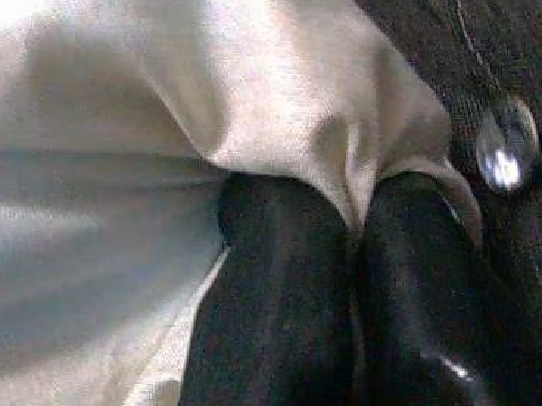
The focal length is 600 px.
**Is the spot at pixel [127, 90] in excess of 0.2 m from the lens? Yes or no?**
No.

**Report the depth value at the spot at pixel [155, 194].**
0.086 m.

**What's the straight distance from the spot at pixel [155, 194] over to the spot at pixel [127, 90]?**
0.017 m.

**How far is the spot at pixel [332, 68] from me, looking through this camera?**
0.072 m.

**How far into the scene is the spot at pixel [31, 299], counting from the camera?**
0.083 m.

**Please report the distance between the lens and the spot at pixel [44, 290].**
0.083 m.

**How far is the spot at pixel [44, 290] from the spot at pixel [501, 215]?**
0.067 m.

